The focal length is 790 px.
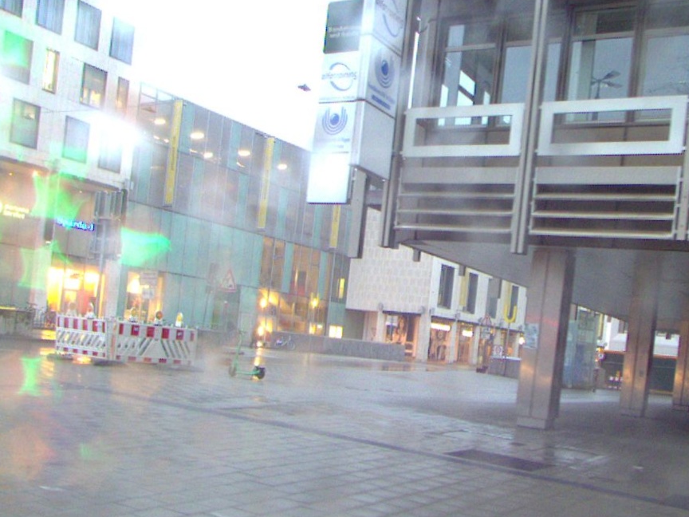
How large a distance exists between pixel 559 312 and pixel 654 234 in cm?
256

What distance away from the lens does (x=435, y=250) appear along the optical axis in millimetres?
15865

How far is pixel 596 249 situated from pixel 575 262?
3.31ft

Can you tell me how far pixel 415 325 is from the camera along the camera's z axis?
78.8m

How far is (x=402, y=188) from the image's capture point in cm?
1398

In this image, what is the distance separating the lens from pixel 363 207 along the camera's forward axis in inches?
643

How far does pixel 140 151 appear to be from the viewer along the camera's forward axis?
199ft

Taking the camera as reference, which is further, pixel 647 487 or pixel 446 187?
pixel 446 187

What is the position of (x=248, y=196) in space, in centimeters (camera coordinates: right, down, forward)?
(-801, -494, 6919)

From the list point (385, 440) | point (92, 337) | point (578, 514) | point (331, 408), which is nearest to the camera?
point (578, 514)

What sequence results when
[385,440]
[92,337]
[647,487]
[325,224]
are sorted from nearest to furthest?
[647,487] → [385,440] → [92,337] → [325,224]

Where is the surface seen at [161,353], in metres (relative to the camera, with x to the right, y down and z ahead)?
(-4.54, 2.33, 20.14)

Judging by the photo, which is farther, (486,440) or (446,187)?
(446,187)

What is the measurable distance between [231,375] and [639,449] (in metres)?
11.3

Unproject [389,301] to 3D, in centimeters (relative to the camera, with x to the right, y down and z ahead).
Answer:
(451, 411, 7707)

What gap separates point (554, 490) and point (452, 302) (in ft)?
231

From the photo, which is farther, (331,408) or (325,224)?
(325,224)

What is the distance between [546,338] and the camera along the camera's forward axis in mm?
13538

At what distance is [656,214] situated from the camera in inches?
455

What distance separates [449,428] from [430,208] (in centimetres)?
411

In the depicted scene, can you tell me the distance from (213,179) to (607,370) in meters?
34.4

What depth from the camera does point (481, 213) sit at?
1304 cm

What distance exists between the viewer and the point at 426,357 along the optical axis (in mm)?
74129
